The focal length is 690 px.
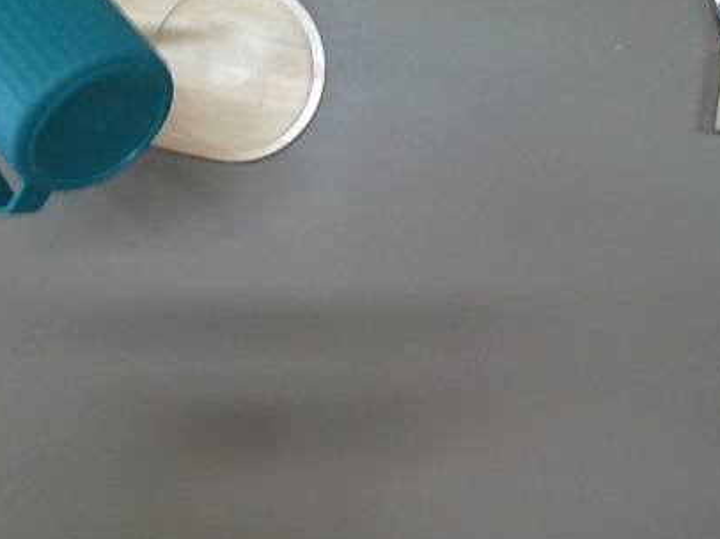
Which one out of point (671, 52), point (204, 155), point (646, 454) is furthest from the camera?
point (646, 454)

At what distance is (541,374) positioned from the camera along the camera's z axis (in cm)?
57.9

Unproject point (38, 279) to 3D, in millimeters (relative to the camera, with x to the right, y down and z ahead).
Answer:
(-253, 8, 527)

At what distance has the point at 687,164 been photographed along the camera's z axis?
566mm

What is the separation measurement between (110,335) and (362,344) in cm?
20.3

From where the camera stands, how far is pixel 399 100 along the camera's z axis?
53.6cm

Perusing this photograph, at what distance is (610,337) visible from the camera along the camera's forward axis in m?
0.58

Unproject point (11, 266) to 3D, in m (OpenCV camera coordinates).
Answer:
(-0.273, -0.002, 0.523)

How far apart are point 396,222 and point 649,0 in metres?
0.25

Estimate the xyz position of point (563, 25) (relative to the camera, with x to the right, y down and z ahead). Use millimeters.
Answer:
(153, -185, 541)

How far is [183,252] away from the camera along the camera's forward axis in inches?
21.07

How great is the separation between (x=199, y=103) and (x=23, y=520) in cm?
37.4

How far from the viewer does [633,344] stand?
1.912 ft

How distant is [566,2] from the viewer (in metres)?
0.54

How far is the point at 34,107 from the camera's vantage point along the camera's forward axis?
0.25 meters

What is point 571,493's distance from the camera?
0.60 m

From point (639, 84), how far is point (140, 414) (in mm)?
475

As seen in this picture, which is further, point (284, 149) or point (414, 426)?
point (414, 426)

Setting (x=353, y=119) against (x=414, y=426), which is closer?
(x=353, y=119)

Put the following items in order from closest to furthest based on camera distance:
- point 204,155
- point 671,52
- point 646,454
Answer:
point 204,155 < point 671,52 < point 646,454

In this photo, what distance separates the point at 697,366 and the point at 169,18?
0.51 metres

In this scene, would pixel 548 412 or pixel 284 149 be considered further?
pixel 548 412

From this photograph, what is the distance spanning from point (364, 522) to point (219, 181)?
1.021 feet
